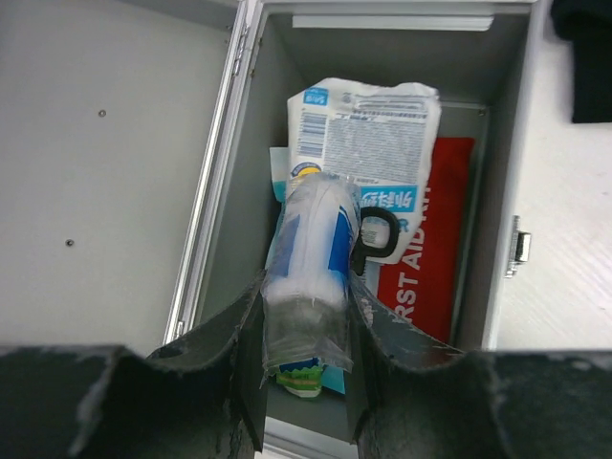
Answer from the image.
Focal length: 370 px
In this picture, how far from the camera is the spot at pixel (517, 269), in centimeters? approximately 27.4cm
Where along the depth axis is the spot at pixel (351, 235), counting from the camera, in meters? approximately 0.142m
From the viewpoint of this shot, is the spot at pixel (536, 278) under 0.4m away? yes
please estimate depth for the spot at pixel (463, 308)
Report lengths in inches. approximately 10.2in
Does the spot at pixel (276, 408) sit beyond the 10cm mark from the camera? yes
